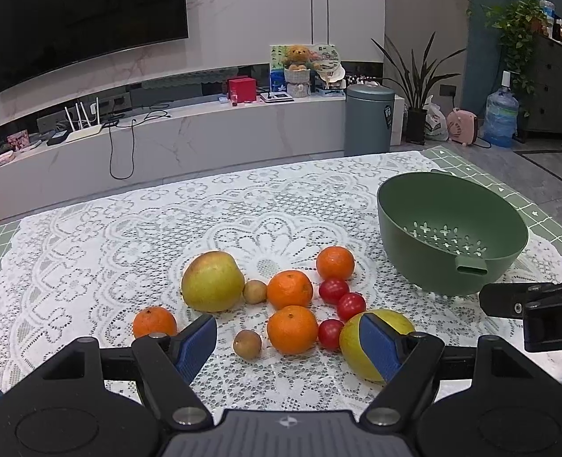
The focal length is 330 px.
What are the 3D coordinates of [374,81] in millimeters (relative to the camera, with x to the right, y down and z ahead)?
(600, -956, 1931)

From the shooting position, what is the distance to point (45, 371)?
6.8cm

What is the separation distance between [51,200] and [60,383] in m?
1.854

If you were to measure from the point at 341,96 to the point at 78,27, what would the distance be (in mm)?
1489

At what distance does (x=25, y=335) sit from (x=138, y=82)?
1632mm

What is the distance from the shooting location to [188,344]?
106 millimetres

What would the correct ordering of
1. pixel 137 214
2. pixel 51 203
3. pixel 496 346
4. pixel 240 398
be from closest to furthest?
pixel 496 346, pixel 240 398, pixel 137 214, pixel 51 203

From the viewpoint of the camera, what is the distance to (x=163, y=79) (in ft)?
5.347

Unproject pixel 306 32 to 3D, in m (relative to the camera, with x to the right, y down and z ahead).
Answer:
(0.138, -1.134, 1.660)

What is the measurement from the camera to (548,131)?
7.086ft

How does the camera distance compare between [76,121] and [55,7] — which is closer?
[55,7]

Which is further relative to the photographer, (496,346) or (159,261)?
(159,261)

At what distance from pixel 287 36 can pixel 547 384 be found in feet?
6.415

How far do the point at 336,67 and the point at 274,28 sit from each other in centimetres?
42.7

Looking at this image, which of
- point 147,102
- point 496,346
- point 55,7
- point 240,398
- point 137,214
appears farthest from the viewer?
point 147,102

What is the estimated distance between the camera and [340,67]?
5.741ft

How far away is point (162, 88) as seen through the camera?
5.451ft

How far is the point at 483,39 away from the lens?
1.879 m

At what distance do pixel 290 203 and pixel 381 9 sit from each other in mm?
1852

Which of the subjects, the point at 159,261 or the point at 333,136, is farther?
the point at 333,136

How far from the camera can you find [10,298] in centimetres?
35.3

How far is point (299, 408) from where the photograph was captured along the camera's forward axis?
0.814ft

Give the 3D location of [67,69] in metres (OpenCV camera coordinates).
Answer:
(-1.161, -0.876, 1.362)
